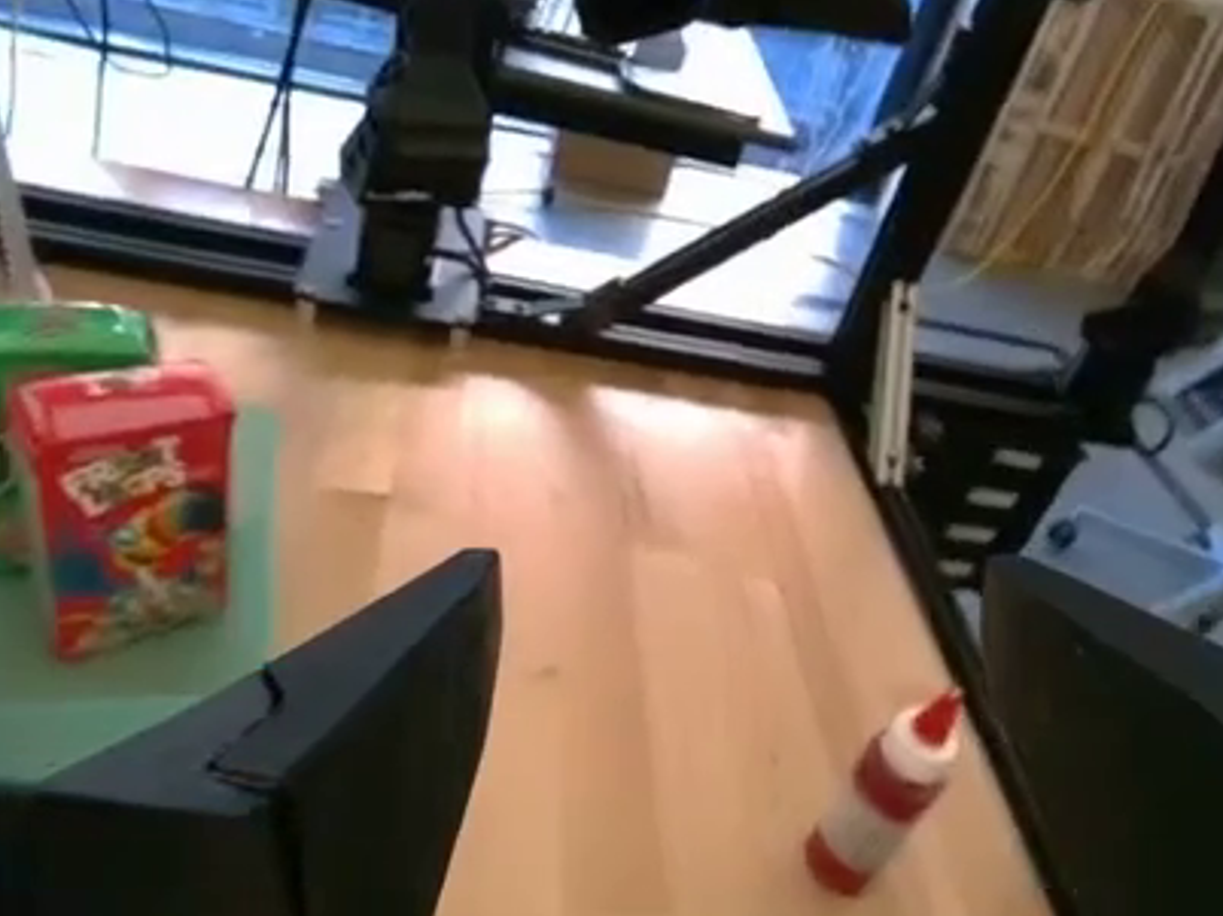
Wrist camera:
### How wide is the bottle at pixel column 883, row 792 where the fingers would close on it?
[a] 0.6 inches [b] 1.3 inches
b

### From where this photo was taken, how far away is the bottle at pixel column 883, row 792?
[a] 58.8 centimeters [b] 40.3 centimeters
b

